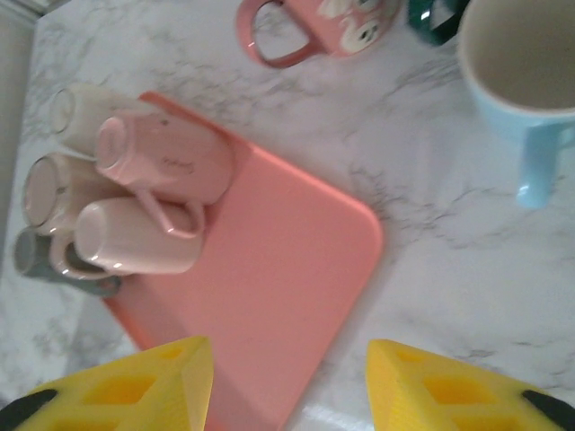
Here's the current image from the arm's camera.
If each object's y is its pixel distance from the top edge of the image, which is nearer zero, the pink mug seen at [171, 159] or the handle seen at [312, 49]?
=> the handle
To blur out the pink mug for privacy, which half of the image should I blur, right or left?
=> left
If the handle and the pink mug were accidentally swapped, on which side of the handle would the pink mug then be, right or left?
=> right
